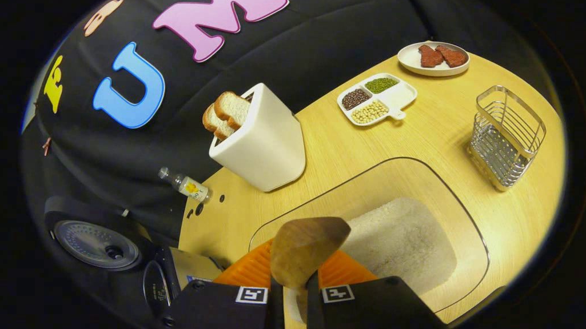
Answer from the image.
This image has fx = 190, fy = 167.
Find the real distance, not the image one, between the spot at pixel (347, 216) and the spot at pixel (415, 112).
24.9 centimeters.

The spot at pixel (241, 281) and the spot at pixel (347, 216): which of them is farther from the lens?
The spot at pixel (347, 216).

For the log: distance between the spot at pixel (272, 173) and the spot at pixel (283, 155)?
4.8 centimeters.

